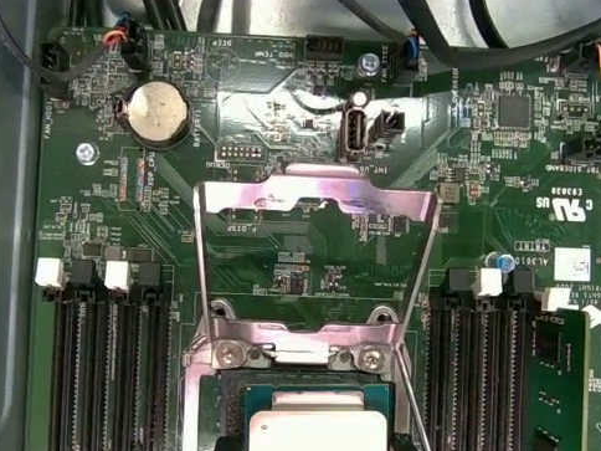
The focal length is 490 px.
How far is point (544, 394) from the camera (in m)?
0.154
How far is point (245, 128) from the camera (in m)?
0.168
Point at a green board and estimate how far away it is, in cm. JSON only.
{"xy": [479, 143], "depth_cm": 17.1}
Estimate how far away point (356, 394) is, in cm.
15.4
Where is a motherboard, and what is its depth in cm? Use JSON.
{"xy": [527, 186], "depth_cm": 17.1}
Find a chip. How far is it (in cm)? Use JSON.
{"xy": [512, 106], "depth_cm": 17.1}
